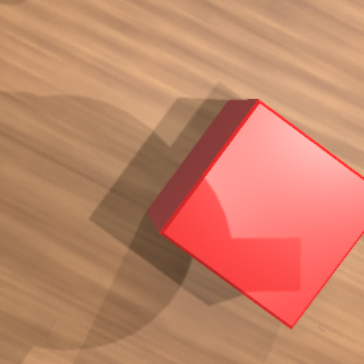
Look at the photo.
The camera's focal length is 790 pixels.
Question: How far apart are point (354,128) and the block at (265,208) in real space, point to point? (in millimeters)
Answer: Straight line: 90 millimetres.

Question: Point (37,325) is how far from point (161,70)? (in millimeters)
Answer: Close to 133 millimetres.

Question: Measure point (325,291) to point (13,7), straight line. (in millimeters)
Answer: 198 millimetres

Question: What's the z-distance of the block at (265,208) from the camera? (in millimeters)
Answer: It's 312 millimetres away.

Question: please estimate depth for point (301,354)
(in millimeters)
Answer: Its depth is about 387 millimetres.

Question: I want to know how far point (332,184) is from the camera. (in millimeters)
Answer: About 314 millimetres from the camera.

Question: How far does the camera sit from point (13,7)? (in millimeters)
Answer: Looks like 354 millimetres.

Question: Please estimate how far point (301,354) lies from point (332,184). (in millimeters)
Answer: Roughly 109 millimetres.

